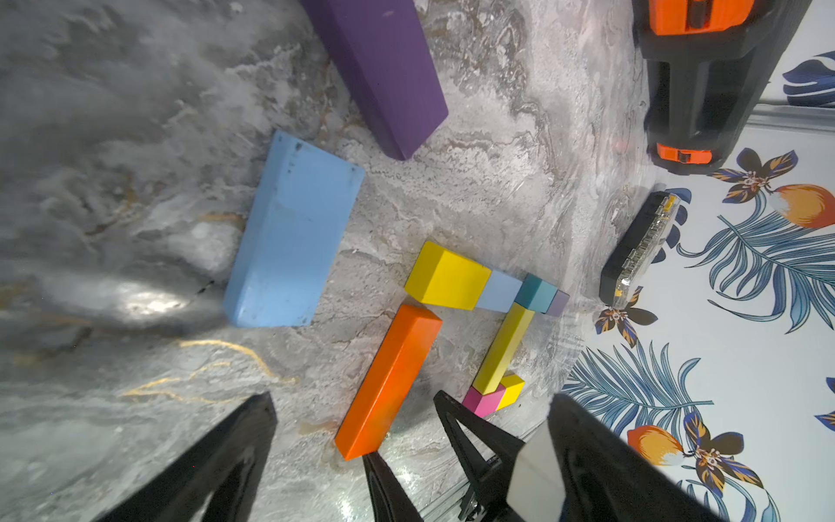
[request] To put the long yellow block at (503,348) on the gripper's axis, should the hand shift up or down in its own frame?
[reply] Down.
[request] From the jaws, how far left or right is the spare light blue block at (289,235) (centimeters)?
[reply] Left 4.0 centimeters.
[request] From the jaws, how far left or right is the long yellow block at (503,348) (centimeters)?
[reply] Right 8.9 centimeters.
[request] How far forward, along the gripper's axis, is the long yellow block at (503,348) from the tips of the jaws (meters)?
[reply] 0.145 meters.
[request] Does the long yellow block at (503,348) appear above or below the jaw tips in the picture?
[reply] Above.
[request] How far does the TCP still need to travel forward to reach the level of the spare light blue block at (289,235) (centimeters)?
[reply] 2.5 centimeters.
